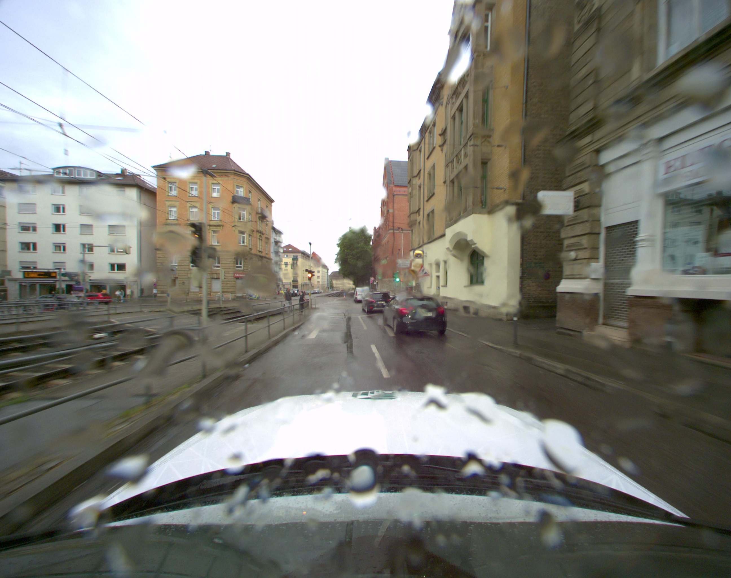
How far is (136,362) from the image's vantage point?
5.91m

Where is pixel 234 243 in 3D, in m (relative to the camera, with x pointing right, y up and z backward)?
(-20.62, 6.53, -41.41)

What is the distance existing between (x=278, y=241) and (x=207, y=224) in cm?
6791

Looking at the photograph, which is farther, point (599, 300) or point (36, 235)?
point (36, 235)

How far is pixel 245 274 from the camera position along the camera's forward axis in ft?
141

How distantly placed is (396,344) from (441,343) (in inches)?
54.2

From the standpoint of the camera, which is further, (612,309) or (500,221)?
(500,221)

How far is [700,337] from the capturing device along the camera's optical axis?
5.19 metres

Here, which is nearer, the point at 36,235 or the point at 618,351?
the point at 618,351

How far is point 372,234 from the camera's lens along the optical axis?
7536cm

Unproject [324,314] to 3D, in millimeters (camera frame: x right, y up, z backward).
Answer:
(-3016, -1748, -17731)

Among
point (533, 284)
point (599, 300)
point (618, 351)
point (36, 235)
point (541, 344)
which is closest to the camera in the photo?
point (618, 351)

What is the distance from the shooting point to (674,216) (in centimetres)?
582

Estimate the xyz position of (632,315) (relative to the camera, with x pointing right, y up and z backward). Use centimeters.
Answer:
(571, -60, -596)

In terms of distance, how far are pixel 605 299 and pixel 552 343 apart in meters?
1.91

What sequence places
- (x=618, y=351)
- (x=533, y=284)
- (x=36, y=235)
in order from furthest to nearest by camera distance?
(x=36, y=235)
(x=533, y=284)
(x=618, y=351)

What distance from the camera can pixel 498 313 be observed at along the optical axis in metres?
11.4

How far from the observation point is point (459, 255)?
597 inches

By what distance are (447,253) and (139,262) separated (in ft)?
153

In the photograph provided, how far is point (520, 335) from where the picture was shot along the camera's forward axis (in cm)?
802

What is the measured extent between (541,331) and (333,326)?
7.61 metres

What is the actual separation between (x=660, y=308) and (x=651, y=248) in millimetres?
1302

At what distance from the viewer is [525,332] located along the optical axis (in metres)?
8.39
